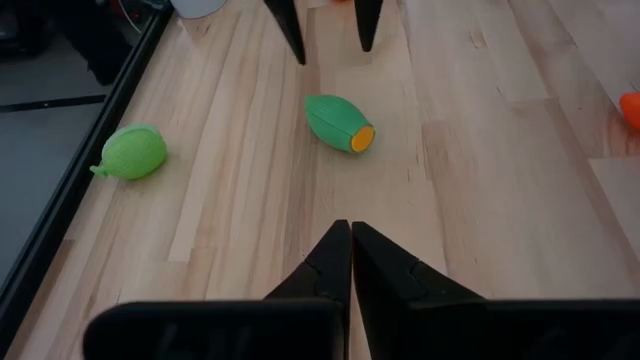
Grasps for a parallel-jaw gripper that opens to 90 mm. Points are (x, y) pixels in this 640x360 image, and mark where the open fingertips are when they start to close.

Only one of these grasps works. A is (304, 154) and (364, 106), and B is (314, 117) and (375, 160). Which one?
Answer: A

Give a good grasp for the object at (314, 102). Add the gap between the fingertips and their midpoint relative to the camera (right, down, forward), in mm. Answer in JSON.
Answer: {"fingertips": [[306, 156], [362, 105]], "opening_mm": 87, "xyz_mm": [14, -56, 343]}

